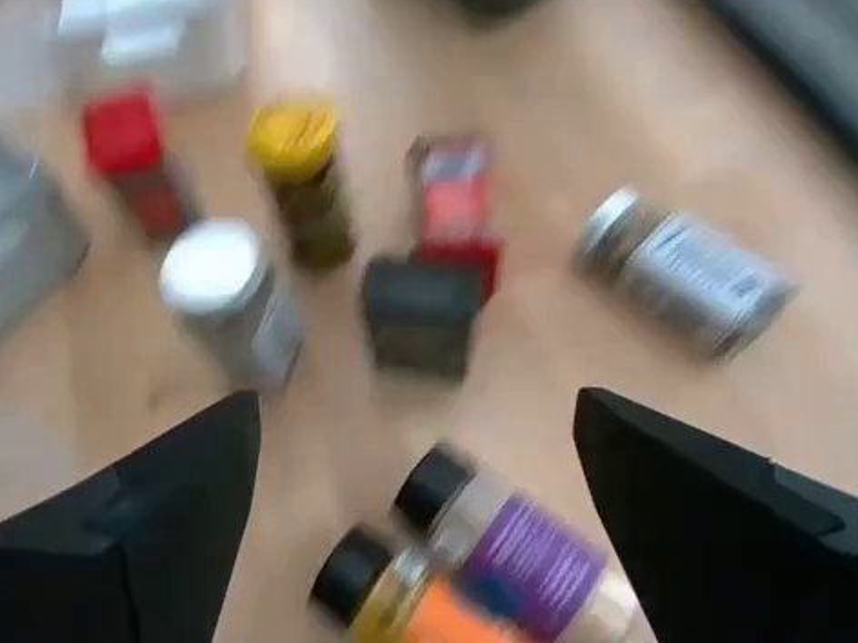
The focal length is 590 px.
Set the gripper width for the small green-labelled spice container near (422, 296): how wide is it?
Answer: Around 5.3 centimetres, I'd say.
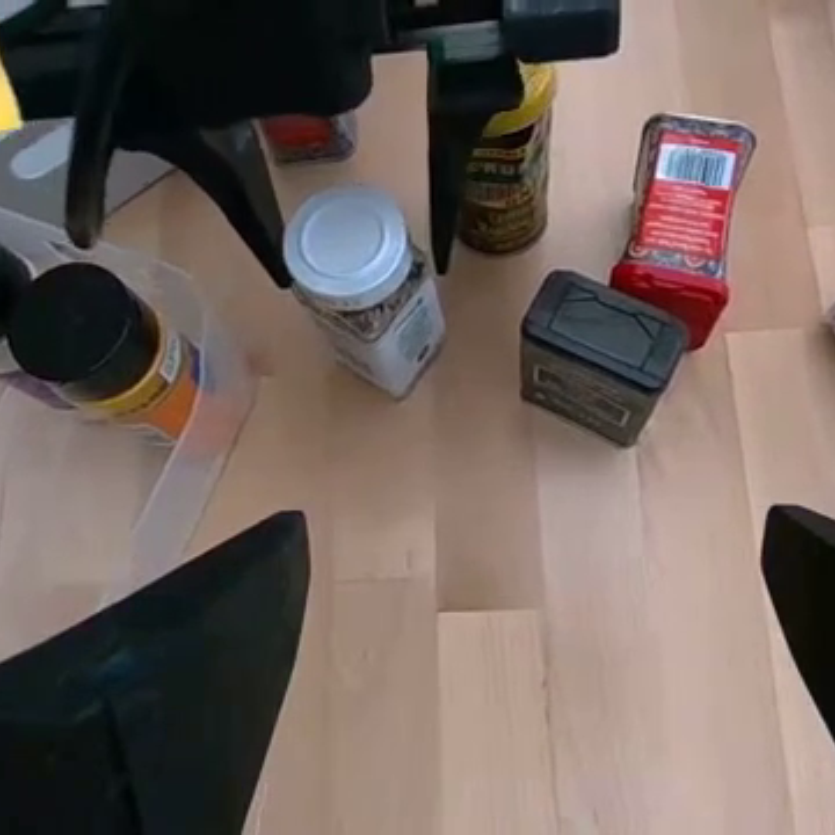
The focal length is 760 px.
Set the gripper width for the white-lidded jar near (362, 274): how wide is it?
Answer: Around 4.7 centimetres, I'd say.
